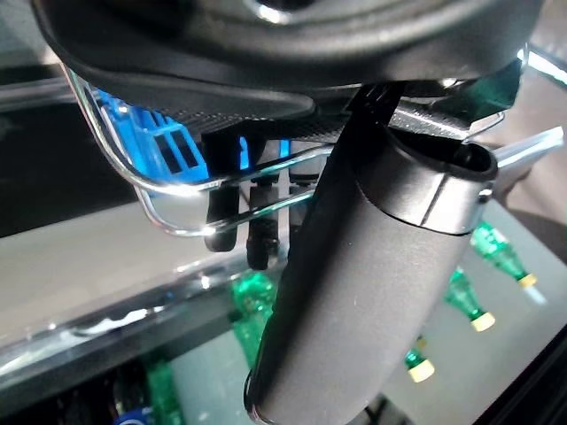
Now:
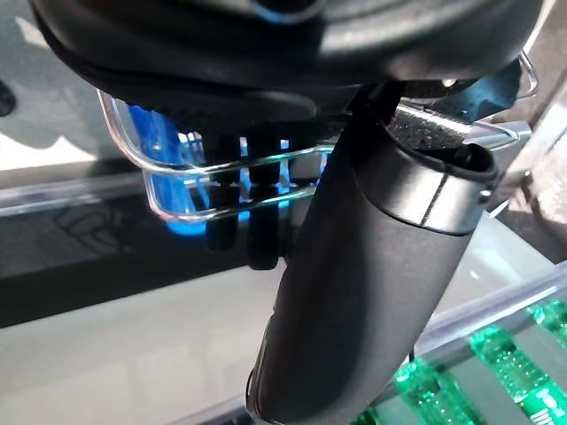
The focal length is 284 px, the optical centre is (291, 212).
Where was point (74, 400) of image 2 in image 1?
[41, 301]
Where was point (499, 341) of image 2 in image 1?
hidden
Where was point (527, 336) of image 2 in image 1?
hidden
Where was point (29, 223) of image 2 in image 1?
out of view
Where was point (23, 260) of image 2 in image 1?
out of view
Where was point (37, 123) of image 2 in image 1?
out of view
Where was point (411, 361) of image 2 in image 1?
hidden
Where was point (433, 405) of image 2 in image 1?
hidden
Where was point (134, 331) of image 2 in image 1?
[90, 242]
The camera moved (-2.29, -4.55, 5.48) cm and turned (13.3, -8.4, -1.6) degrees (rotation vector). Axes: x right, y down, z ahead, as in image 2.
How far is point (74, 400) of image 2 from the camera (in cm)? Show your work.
Match in image 1: (41, 301)
Lens distortion: small
Without the rotation = (41, 301) rotated by (-13.3, 8.4, 1.6) degrees = (84, 358)
Parallax in y = 358 − 400 = -42 px
Pixels from centre = 358 − 212 = 146 px
Depth = (focal length × move down − pixels from centre × move ahead) ÷ parallax = (284 × (-4.55) − 146 × 5.48) ÷ (-42) = (-1292.2 − 800.08) ÷ (-42) = -2092.28 ÷ (-42) = 49.8 cm
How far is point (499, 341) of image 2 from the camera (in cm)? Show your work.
Match in image 1: hidden, so can't triangulate
Estimated depth ≈ 42.2 cm
